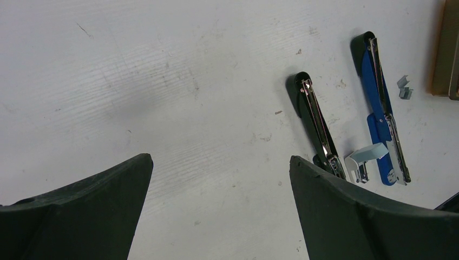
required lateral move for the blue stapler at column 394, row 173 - Right
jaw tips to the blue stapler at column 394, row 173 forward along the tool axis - 141 millimeters
